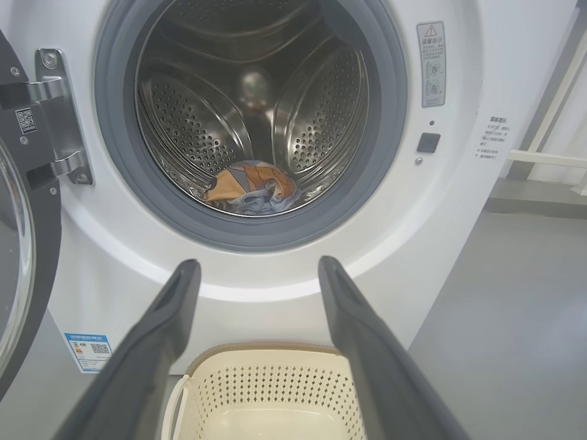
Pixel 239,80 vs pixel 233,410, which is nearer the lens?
Pixel 233,410.
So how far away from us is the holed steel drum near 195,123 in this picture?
About 56.7 centimeters.
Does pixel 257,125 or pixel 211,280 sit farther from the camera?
Pixel 257,125.
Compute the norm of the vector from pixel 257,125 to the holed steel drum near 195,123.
About 12.9 centimeters.
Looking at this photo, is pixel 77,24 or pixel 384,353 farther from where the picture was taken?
Pixel 77,24.
